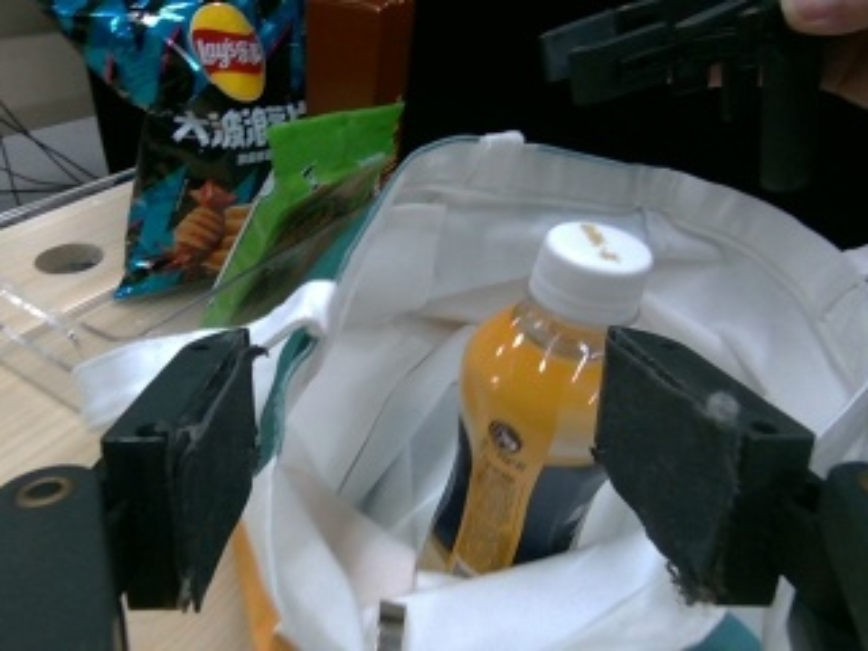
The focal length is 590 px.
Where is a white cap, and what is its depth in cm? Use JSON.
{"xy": [592, 264], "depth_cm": 15.3}
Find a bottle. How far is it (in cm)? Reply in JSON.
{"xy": [527, 476], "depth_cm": 17.9}
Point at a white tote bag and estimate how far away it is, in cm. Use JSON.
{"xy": [760, 294], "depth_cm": 31.6}
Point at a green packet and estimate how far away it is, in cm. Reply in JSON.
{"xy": [332, 150], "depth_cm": 30.5}
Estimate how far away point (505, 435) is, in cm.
17.5
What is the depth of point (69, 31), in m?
0.313
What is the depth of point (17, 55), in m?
1.454
